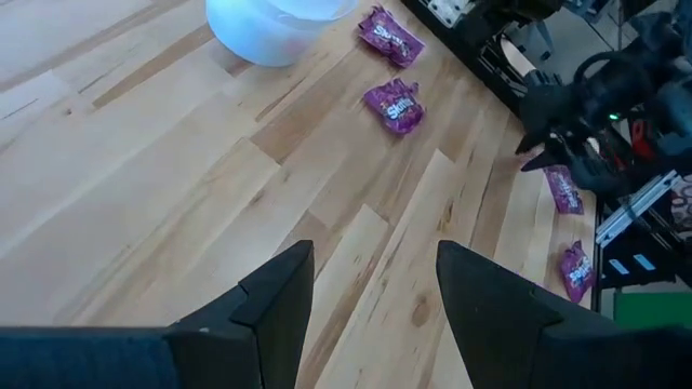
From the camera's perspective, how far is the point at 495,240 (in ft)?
1.447

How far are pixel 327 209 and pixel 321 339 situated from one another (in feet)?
0.386

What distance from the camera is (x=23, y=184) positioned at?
0.758 ft

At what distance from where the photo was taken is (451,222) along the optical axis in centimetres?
41.5

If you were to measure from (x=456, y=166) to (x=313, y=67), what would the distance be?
0.721 ft

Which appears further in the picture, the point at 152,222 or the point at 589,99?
the point at 589,99

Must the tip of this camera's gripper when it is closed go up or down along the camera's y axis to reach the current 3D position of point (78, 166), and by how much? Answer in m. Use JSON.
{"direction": "up", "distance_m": 0.041}

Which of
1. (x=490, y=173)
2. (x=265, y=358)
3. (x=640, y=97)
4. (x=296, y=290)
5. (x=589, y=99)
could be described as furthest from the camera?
(x=490, y=173)

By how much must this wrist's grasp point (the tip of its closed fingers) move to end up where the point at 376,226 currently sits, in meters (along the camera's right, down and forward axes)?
(0.019, 0.011, 0.250)

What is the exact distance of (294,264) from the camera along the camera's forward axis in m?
0.085

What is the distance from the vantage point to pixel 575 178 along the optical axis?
414mm

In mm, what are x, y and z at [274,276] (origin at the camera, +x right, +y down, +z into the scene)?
(-17, 18, 79)

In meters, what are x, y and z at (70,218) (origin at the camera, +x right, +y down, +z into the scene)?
(-0.189, 0.015, 0.237)

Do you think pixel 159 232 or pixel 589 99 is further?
pixel 589 99

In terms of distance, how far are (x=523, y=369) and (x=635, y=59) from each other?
432 mm

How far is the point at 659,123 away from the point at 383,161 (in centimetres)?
27.3

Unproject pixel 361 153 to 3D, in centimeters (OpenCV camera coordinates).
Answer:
(1.5, -4.8, 38.6)

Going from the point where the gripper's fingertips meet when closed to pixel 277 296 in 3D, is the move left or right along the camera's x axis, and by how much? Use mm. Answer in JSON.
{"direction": "left", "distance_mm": 24}

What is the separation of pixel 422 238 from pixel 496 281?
1.025 feet

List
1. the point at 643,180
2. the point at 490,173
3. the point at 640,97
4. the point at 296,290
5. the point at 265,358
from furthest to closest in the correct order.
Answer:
the point at 643,180
the point at 490,173
the point at 640,97
the point at 296,290
the point at 265,358

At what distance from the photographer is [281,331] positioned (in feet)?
0.230

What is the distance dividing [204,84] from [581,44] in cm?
365.5

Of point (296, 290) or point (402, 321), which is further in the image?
point (402, 321)

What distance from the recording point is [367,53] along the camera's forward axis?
0.452 meters

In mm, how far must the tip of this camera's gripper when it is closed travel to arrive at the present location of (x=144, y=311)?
206

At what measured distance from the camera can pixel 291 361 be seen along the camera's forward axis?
0.080 meters

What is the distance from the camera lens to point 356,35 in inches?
17.96
